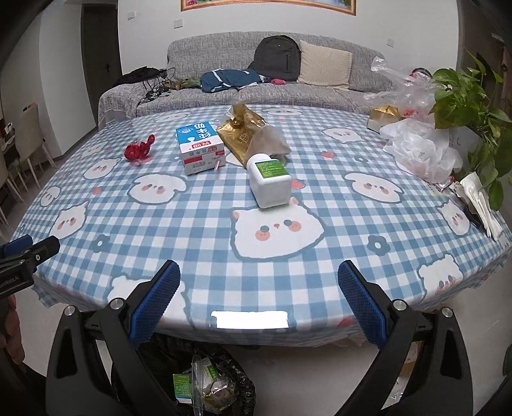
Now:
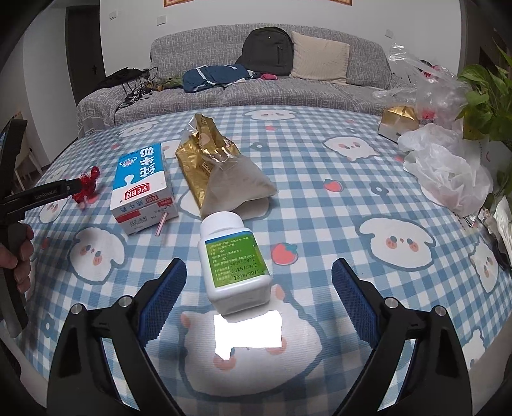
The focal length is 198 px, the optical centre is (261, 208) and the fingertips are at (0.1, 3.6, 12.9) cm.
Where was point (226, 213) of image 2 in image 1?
[264, 154]
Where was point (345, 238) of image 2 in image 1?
[335, 180]
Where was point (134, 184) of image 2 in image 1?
[197, 141]
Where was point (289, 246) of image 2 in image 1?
[299, 180]
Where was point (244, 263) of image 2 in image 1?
[278, 170]
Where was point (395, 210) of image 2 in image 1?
[372, 171]
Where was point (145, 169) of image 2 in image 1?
[202, 134]
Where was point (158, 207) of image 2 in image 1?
[215, 155]
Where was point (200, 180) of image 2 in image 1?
[239, 146]
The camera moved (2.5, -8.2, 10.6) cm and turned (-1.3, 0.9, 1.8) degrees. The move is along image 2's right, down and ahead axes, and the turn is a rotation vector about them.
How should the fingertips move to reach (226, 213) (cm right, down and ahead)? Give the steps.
In image 1: (264, 154)
Lens distortion: small
Without the rotation = (264, 154) rotated by (1.3, -0.9, -1.8) degrees = (259, 149)
Shift in y = 149 - 213 = -64 px
Pixels from centre = 149 - 208 = -59 px
Depth = (focal length · move down - pixels from centre · move ahead) / shift = (198 · (-8.2) - (-59) · 10.6) / (-64) = (-1623.6 - (-625.4)) / (-64) = -998.2 / (-64) = 15.6 cm
Right of the camera = (x - centre x) · depth / focal length = (226 - 261) · 15.6 / 198 = -2.8 cm
Down from the camera = (y - centre y) · depth / focal length = (213 - 208) · 15.6 / 198 = 0.4 cm
From the fingertips = (right, down, depth) - fingertips = (-2.8, 0.4, 15.6) - (0.1, 3.6, 12.9) = (-2.9, -3.2, 2.7) cm
Between the fingers? no
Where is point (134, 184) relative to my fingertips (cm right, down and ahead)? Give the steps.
In image 1: (197, 141)
Lens distortion: too large to triangulate
Estimated depth ≈ 17.3 cm
Right of the camera ≈ -13.1 cm
Down from the camera ≈ -2.5 cm
From the fingertips = (right, down, depth) - fingertips = (-13.1, -2.5, 17.3) - (0.1, 3.6, 12.9) = (-13.2, -6.1, 4.4) cm
Between the fingers? no
